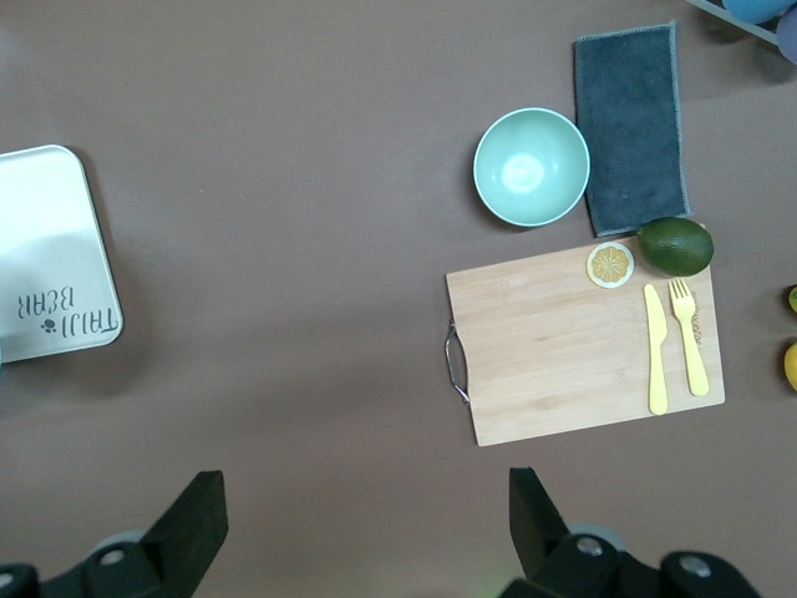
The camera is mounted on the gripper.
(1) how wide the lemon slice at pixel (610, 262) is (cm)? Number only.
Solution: 5.8
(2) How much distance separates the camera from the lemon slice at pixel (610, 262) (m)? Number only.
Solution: 0.604
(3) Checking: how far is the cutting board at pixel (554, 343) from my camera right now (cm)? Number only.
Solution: 62.2
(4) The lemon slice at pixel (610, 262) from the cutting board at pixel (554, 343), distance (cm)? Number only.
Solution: 12.3
